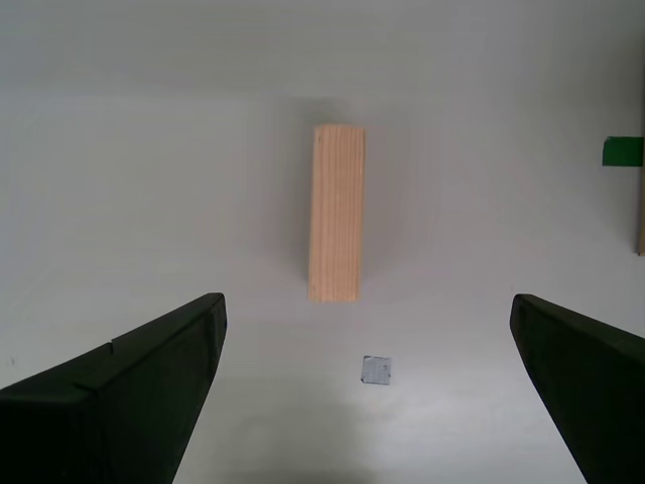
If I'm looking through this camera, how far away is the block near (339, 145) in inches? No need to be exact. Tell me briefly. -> About 11 in from the camera.
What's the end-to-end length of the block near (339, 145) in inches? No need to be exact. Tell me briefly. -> Best guess, 5 in.
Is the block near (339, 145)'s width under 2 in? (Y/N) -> Y
